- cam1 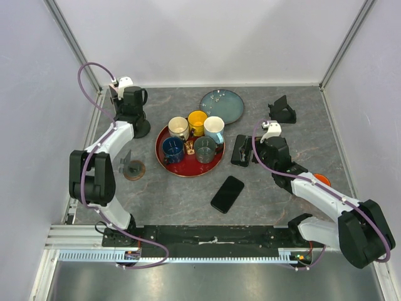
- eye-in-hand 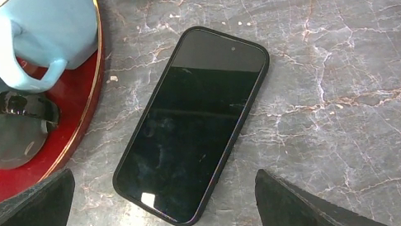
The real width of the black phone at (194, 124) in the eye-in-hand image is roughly 0.076 m.
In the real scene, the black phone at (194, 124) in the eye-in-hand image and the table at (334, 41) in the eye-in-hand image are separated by 0.125 m, point to point.
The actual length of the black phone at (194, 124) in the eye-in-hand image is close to 0.150 m.
